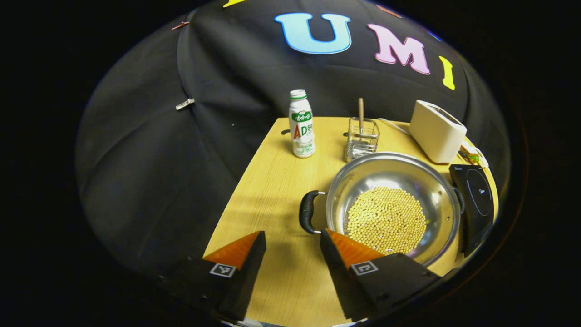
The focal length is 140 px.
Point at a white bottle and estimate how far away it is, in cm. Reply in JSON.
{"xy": [301, 123], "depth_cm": 32.4}
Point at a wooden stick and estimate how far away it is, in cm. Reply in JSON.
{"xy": [361, 114], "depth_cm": 34.2}
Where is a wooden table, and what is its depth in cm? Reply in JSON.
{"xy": [277, 181], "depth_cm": 33.6}
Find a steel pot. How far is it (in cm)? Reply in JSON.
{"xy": [393, 177], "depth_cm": 28.3}
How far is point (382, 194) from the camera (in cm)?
27.9
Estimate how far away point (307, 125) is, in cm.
33.1
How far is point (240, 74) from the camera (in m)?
0.50
